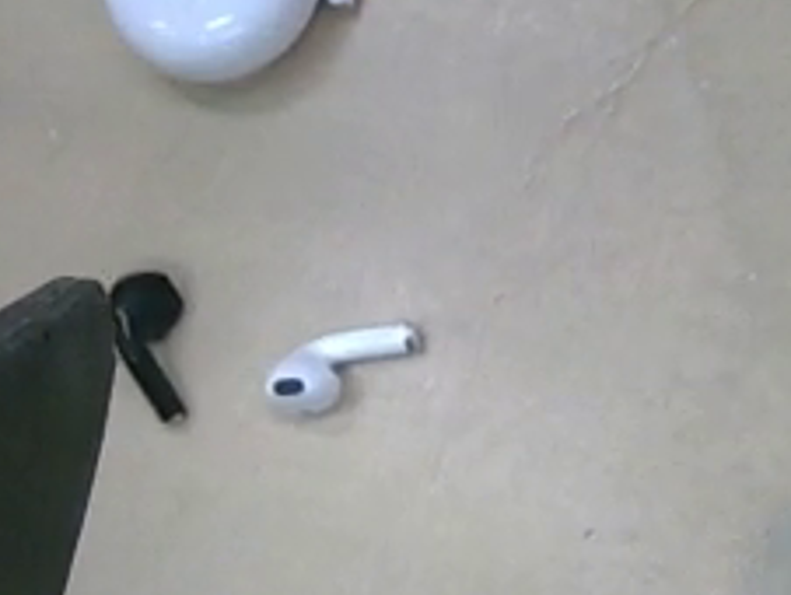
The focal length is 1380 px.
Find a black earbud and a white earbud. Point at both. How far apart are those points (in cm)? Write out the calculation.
Black earbud: pixel (145, 299), depth ≈ 29.4 cm
White earbud: pixel (306, 379), depth ≈ 27.8 cm
Offset across the image ≈ 4.0 cm
Depth offset = 29.4 - 27.8 = 1.6 cm
Straight-line distance = sqrt(offset across the image^2 + depth offset^2) = sqrt(4.0^2 + 1.6^2) = 4.3 cm
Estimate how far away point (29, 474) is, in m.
0.124
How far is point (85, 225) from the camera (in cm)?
31.1
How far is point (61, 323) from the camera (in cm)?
13.3
